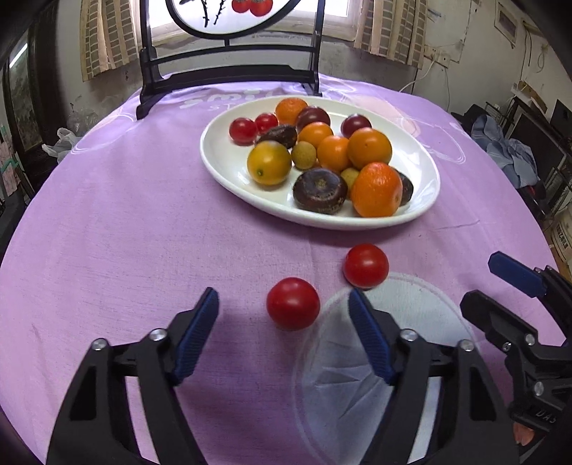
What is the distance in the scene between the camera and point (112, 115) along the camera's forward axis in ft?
1.01

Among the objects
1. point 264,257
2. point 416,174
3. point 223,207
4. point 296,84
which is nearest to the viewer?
point 264,257

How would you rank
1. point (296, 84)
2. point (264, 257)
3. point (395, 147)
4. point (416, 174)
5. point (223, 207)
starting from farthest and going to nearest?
point (296, 84) → point (395, 147) → point (416, 174) → point (223, 207) → point (264, 257)

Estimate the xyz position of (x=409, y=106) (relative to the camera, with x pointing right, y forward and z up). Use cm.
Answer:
(29.9, 39.1, 30.7)

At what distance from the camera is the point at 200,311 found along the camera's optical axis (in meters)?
0.09

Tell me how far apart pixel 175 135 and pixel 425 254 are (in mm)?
321

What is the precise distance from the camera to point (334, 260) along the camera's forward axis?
0.16 metres

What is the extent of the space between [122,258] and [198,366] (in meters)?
0.10

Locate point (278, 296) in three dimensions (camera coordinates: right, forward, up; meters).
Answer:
(-0.002, 0.117, -0.033)

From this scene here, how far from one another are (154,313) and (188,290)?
30 mm

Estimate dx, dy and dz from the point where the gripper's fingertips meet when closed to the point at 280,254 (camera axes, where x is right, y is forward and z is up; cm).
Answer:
(-0.1, 2.5, 2.1)

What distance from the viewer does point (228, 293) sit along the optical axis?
0.14 m

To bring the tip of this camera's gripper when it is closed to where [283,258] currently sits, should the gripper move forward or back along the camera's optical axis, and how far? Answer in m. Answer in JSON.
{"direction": "forward", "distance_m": 0.024}

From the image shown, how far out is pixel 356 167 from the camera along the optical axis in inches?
6.91

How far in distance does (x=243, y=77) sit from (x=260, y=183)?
317 mm

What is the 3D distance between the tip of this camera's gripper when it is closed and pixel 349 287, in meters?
0.05

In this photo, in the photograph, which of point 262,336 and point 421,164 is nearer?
point 262,336

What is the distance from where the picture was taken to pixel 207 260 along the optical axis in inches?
5.88

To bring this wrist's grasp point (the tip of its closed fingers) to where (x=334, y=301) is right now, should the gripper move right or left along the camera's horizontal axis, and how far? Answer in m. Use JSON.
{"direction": "right", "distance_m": 0.034}

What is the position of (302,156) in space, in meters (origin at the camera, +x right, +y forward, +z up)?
(0.019, 0.195, 0.074)

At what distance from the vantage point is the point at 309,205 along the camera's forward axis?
0.16 metres

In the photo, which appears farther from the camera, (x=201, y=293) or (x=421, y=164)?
(x=421, y=164)

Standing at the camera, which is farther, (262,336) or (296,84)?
(296,84)

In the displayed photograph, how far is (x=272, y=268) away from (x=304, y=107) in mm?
215

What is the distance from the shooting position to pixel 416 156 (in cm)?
21.9

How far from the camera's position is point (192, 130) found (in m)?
0.26

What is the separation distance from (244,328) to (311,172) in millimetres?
126
